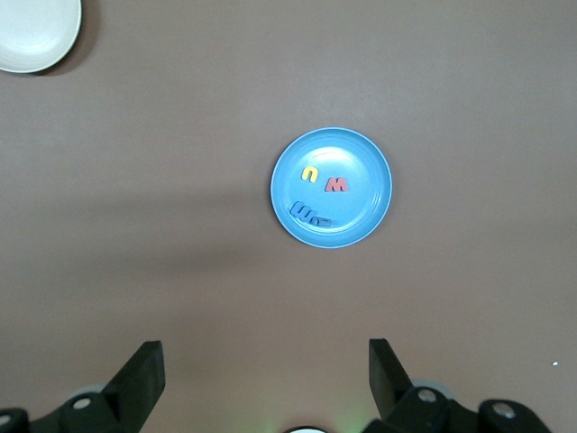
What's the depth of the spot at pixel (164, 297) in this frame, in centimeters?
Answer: Roughly 62.2cm.
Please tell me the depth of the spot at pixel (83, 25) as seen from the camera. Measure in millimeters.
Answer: Around 527mm.
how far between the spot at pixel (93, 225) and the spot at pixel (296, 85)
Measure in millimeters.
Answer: About 413mm, straight-line.
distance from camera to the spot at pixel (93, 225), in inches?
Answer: 23.3in, roughly.
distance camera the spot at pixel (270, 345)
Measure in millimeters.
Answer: I'd say 647mm.
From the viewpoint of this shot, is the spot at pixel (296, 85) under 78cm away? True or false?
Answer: True.
